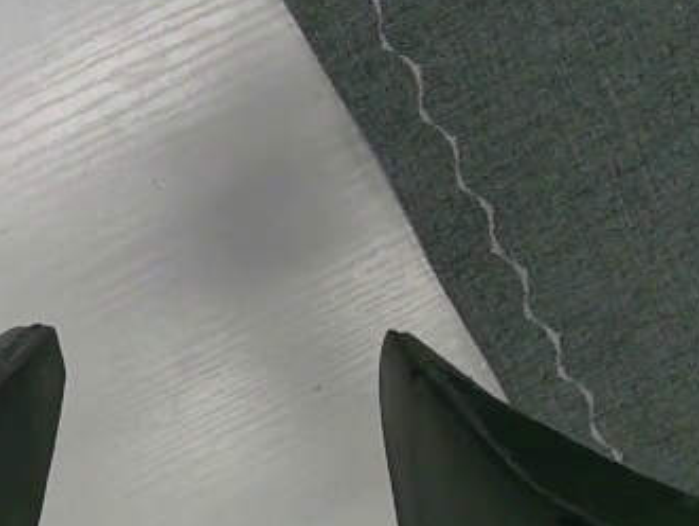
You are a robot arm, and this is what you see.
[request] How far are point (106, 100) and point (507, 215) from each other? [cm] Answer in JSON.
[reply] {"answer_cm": 12.1}
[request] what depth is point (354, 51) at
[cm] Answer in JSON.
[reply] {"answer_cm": 23.4}
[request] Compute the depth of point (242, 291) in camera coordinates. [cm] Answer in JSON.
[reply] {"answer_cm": 24.7}
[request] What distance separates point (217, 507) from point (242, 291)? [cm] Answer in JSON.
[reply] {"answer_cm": 7.2}
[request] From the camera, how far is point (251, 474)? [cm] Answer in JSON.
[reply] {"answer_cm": 26.0}
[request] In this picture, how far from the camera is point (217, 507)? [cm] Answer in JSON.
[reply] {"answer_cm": 26.2}
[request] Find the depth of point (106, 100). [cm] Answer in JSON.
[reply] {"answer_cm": 23.0}
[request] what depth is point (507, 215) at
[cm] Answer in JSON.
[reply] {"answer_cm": 25.0}
